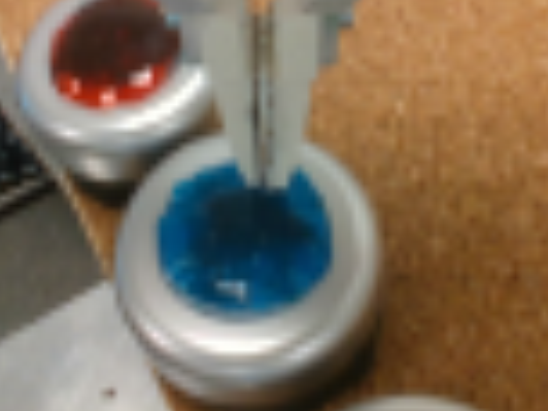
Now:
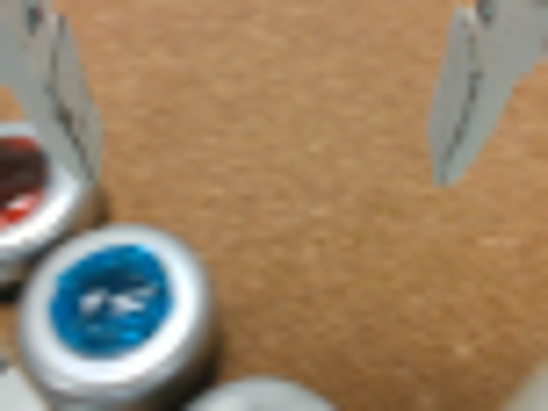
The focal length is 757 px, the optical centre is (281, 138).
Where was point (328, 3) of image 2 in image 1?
out of view
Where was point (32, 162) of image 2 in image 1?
[162, 27]
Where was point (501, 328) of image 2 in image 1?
out of view
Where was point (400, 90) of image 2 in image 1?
out of view
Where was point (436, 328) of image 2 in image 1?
out of view
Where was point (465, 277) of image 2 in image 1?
out of view
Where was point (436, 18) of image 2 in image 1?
out of view
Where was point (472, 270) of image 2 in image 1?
out of view
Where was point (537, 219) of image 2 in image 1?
out of view
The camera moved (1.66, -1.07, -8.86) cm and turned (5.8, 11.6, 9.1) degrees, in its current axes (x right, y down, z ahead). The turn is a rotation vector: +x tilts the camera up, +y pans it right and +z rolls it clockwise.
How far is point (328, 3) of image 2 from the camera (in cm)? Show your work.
Match in image 1: out of view, so can't triangulate
Depth by eye ≈ 40.3 cm
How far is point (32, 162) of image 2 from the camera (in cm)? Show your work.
Match in image 1: (162, 27)
Lens distortion: small
Corrected for the turn = (162, 27) rotated by (-5.8, -11.6, -9.1) degrees = (-11, 134)
Parallax in x = -11 − 32 = -43 px
Pixels from centre = -11 − 281 = -292 px
Depth = (focal length × move right − pixels from centre × move ahead) ÷ parallax = (757 × 1.66 − (-292) × (-8.86)) ÷ (-43) = (1256.62 − 2587.12) ÷ (-43) = -1330.5 ÷ (-43) = 30.9 cm
